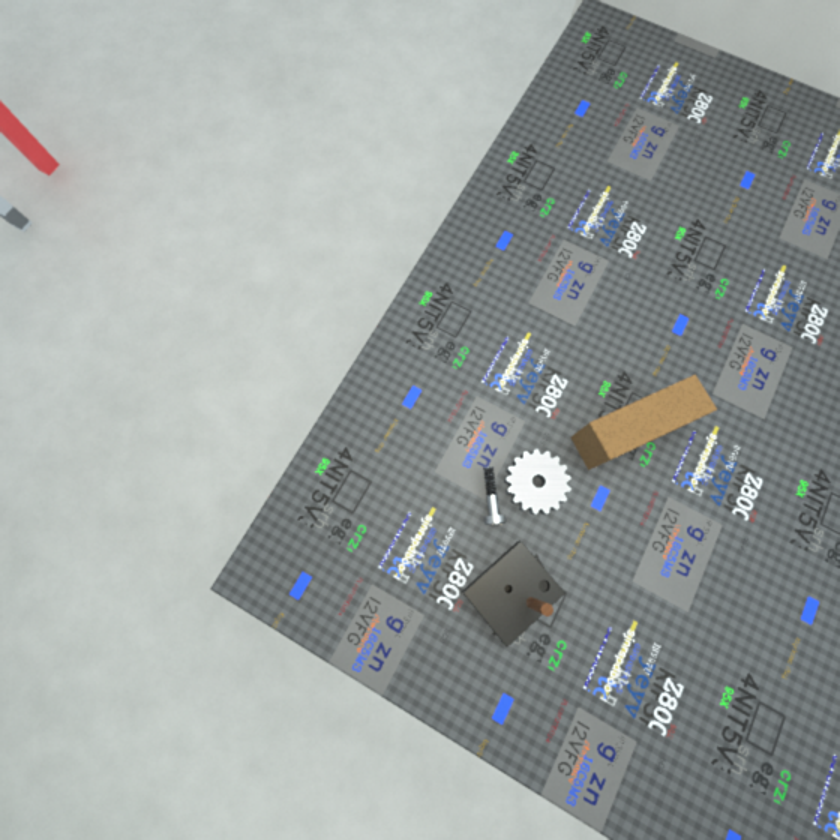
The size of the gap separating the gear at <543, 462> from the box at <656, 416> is 0.021 m.
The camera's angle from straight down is 15 deg.
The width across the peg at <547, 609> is 0.009 m.
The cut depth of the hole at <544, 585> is 0.007 m.
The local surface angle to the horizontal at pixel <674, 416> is 0 deg.
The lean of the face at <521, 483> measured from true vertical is 90 deg.
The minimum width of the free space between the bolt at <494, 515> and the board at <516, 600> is 0.019 m.
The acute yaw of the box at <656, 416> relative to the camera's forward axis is 65 deg.
